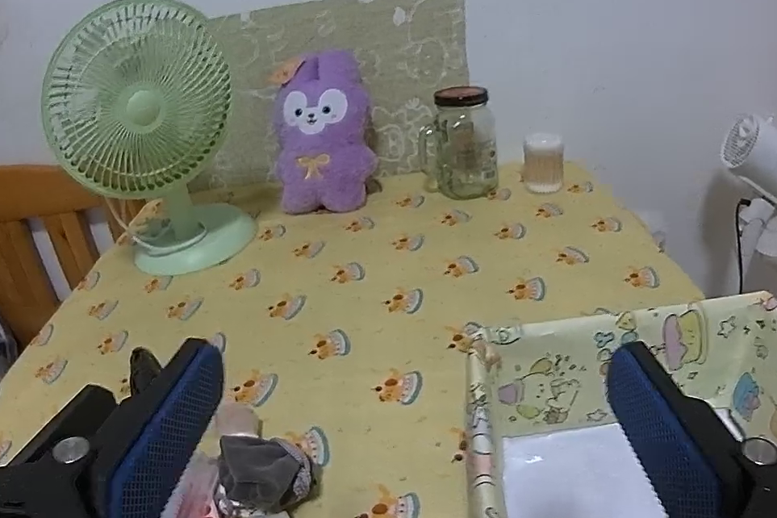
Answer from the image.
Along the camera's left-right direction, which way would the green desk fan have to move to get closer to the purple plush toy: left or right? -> Right.
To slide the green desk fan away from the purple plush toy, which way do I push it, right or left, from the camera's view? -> Left.
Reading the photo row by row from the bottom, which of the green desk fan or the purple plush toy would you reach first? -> The purple plush toy.
